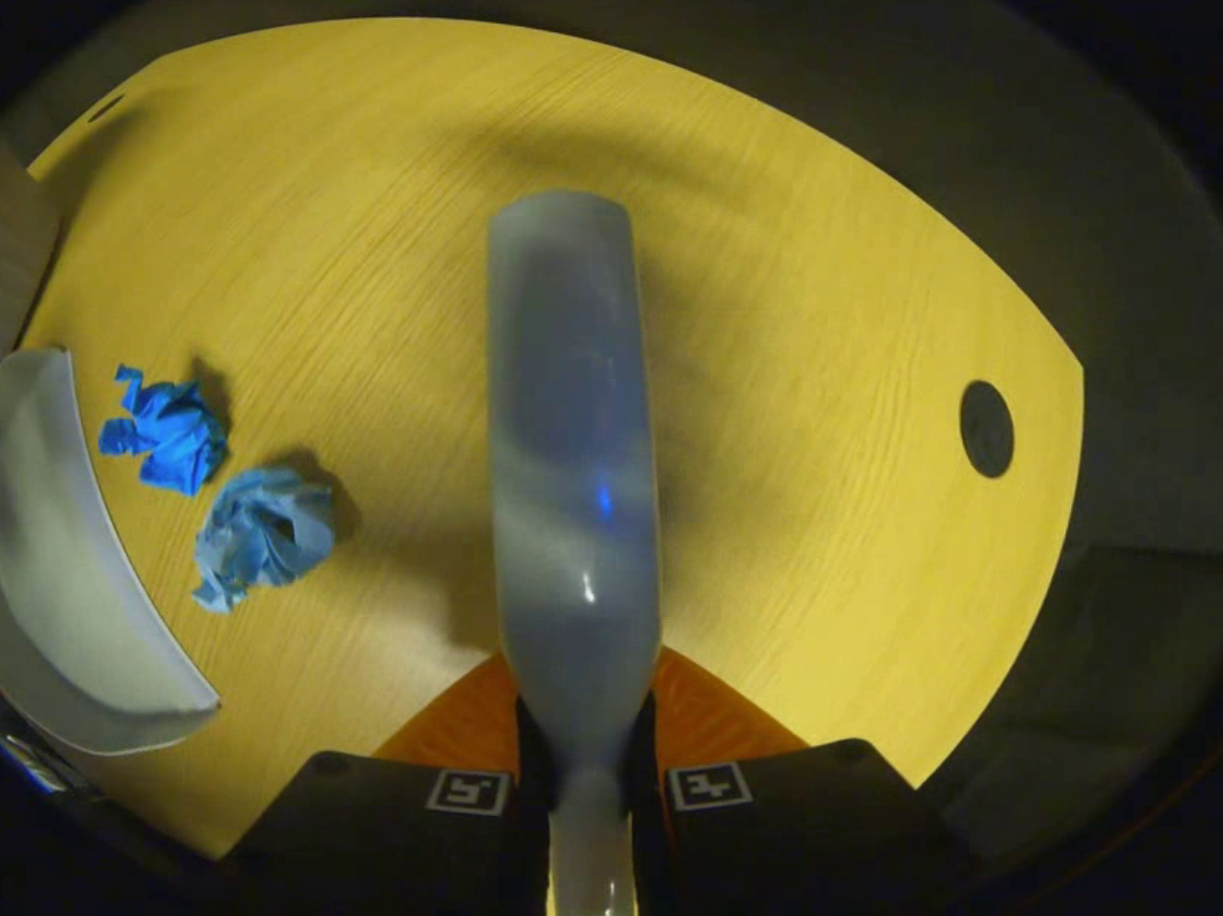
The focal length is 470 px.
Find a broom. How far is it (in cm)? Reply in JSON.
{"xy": [572, 499], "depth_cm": 9.1}
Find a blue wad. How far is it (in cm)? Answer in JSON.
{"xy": [167, 432], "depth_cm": 13.0}
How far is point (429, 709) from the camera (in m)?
0.091
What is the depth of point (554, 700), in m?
0.091
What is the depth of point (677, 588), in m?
0.172
